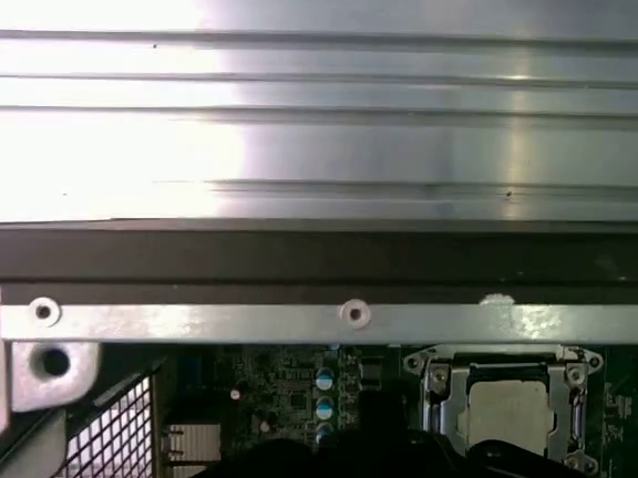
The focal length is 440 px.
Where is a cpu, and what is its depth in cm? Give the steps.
Pixel: (510, 412)
Opposite edges: (467, 409), (552, 419)
Apparent size = sqrt((552 - 467)^2 + (419 - 409)^2) = 86 px
Physical size ≈ 4.4 cm
Depth = focal length * physical size / apparent size = 440 * 4.4 / 86 = 22.5 cm
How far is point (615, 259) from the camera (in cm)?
7.0
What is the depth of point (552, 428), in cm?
22.2
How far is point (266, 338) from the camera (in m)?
0.070
